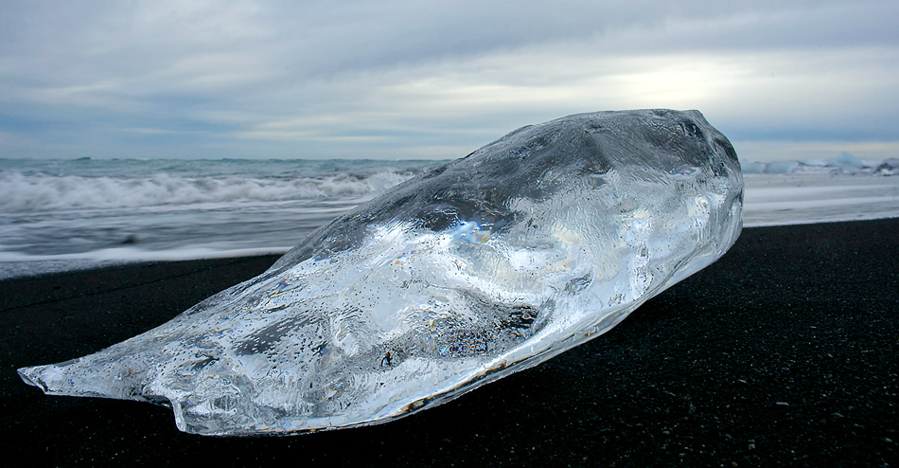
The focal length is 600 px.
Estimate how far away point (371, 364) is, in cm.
55.3
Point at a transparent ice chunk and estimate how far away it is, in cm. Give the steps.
Pixel: (439, 280)
Edges: (30, 383), (734, 167)
Apparent span = sqrt((734 - 30)^2 + (383 - 167)^2) = 736 px
True span ≈ 75.0 cm
Depth = focal length * true span / apparent span = 600 * 75.0 / 736 = 61.1 cm
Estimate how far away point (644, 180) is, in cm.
68.9
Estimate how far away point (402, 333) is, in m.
0.569
